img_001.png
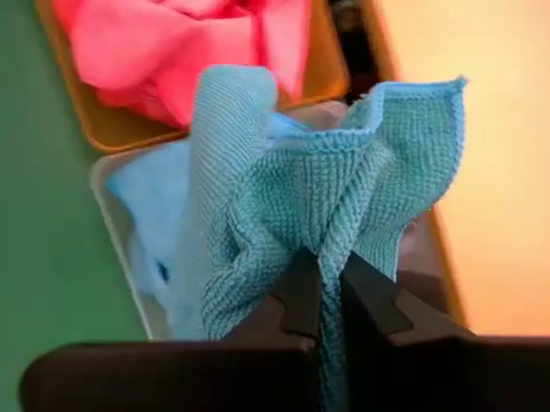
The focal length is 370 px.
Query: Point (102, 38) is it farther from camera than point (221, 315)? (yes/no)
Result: yes
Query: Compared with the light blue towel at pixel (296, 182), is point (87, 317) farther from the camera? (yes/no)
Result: yes
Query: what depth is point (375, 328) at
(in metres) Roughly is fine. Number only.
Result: 0.06
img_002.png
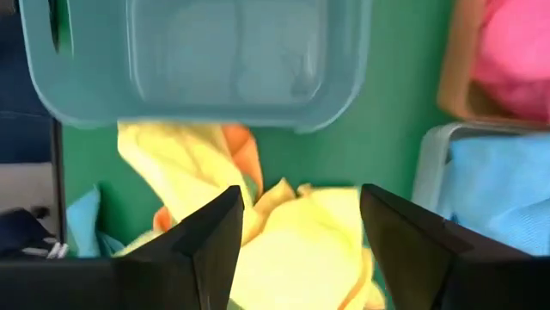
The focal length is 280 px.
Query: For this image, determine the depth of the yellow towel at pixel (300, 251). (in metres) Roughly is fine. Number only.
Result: 0.29
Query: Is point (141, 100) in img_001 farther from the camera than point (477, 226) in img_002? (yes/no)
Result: yes
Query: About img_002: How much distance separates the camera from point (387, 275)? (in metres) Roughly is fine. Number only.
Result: 0.09
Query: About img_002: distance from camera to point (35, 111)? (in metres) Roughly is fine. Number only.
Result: 0.47
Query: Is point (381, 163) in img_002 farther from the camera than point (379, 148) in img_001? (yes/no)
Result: yes
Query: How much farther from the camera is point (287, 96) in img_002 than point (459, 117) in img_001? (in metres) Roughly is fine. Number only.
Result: 0.22
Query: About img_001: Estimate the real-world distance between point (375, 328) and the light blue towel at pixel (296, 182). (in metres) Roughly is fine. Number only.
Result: 0.05
